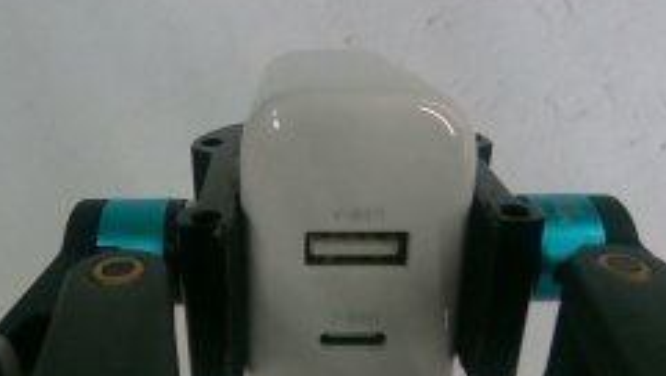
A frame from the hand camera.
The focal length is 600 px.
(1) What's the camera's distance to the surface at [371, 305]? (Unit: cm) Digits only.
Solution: 9.1
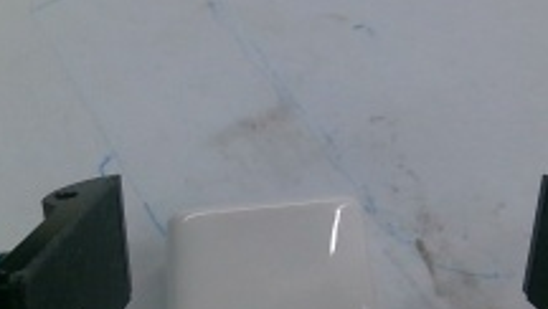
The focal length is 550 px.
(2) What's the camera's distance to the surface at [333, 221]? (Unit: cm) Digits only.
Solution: 12.5
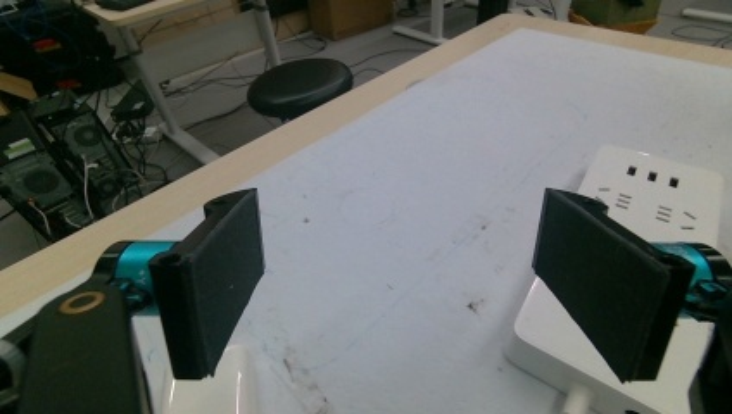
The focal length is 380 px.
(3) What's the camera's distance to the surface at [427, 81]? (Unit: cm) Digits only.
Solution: 50.2
